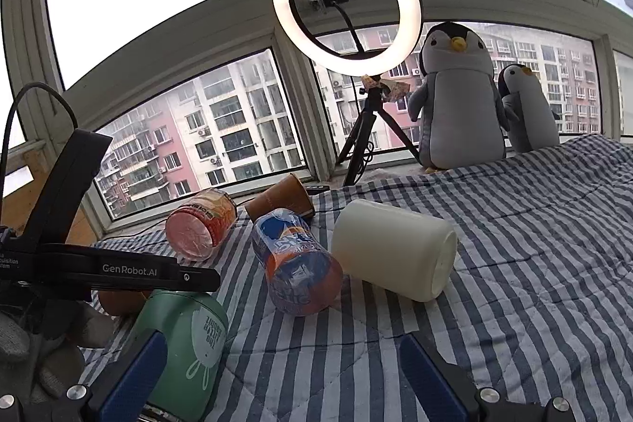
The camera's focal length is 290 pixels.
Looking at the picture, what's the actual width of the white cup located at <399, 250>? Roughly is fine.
The white cup located at <399, 250>: about 7 centimetres.
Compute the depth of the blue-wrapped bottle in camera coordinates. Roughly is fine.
Around 24 centimetres.
